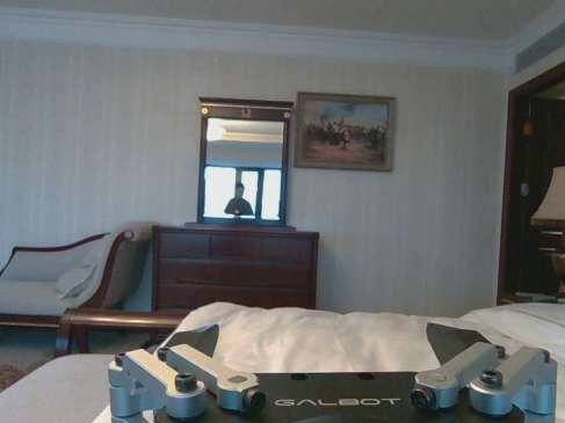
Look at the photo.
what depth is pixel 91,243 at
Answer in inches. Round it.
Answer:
Pixel 91,243 sits about 140 inches away.
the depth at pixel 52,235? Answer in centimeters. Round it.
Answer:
About 368 centimeters.
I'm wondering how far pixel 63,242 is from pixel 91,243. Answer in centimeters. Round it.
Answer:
They're about 30 centimeters apart.
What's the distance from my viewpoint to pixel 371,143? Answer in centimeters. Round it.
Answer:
Close to 374 centimeters.
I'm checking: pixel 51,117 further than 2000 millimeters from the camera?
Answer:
yes
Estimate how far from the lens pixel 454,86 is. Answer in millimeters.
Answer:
Its depth is about 3771 millimeters.
